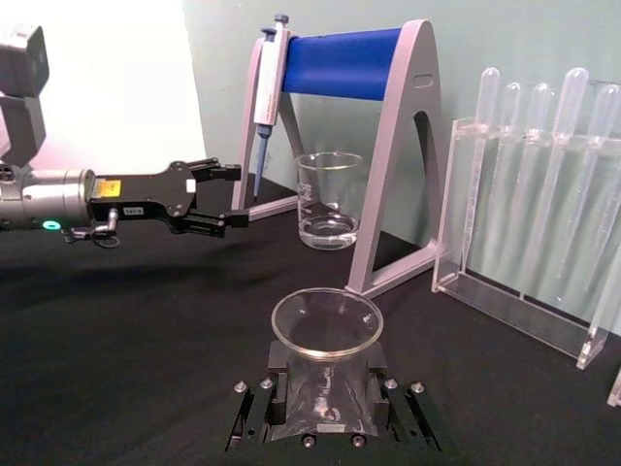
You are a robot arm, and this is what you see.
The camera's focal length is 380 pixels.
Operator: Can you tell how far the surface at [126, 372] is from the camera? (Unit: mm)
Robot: 327
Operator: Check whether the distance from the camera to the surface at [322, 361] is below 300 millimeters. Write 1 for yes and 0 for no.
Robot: 1
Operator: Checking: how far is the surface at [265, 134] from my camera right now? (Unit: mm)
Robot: 509
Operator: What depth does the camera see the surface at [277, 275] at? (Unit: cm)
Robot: 46.3
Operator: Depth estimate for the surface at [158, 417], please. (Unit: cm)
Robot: 28.4
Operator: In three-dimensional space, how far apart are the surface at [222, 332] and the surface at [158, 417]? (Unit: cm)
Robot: 10.0
